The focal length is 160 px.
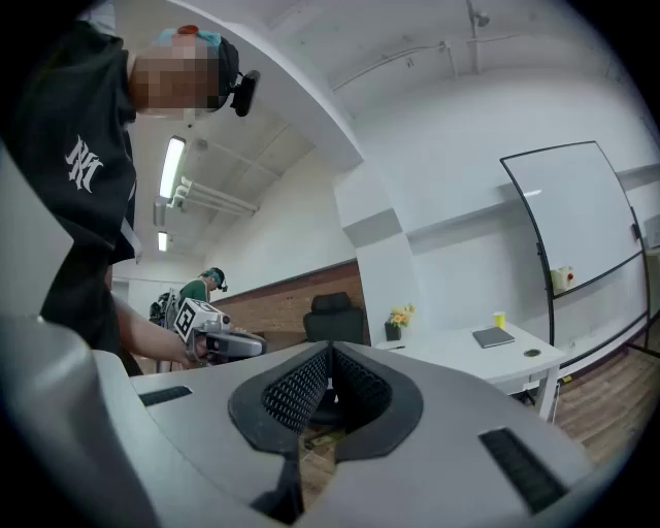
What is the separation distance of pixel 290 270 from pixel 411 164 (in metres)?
1.611

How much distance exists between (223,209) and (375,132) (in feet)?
8.080

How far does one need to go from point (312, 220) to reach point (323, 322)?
1056 millimetres

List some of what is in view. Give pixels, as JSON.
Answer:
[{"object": "whiteboard", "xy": [578, 227]}, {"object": "small yellow cup", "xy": [499, 321]}]

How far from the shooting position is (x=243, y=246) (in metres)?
2.557

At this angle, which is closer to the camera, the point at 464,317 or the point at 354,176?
the point at 464,317

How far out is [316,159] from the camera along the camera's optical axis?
1758mm

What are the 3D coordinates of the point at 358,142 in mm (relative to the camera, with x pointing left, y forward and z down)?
(-266, 1259, -1188)

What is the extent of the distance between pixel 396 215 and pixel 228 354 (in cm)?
109.9

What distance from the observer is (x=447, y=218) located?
0.892 meters

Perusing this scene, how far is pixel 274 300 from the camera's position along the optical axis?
2.095 meters

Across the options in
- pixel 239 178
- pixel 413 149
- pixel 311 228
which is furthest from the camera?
pixel 239 178

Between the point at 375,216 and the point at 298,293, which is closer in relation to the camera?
the point at 375,216

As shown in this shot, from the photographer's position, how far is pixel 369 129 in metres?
1.313

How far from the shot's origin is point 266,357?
8.5 cm

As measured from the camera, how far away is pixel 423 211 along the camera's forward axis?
0.990 meters

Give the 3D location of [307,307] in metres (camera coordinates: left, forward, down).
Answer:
(0.267, 1.751, 0.490)

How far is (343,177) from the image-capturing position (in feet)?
3.966
